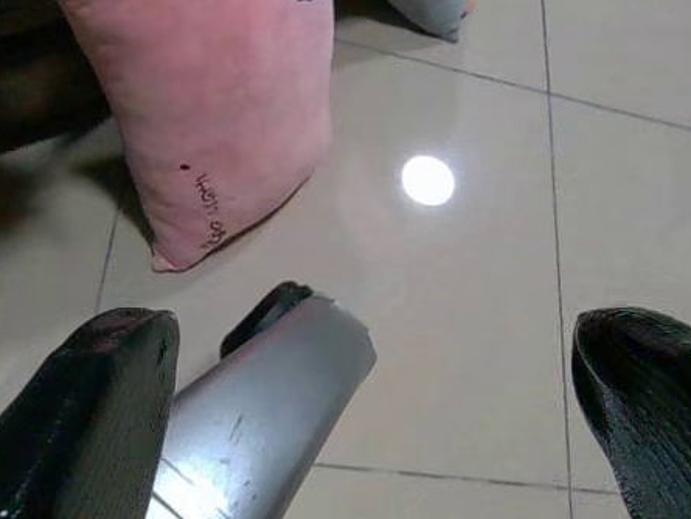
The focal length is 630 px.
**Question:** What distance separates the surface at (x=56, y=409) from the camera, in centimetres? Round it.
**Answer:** Its depth is about 7 cm.

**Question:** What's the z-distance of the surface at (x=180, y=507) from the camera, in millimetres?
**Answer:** About 195 mm from the camera.

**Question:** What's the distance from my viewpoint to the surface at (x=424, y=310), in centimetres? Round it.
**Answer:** 77 cm or so.

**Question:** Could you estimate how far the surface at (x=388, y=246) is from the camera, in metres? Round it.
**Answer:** 0.79 m.

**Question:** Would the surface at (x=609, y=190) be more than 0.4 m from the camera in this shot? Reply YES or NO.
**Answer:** YES

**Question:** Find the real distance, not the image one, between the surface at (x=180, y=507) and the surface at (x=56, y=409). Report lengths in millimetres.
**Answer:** The distance is about 146 mm.

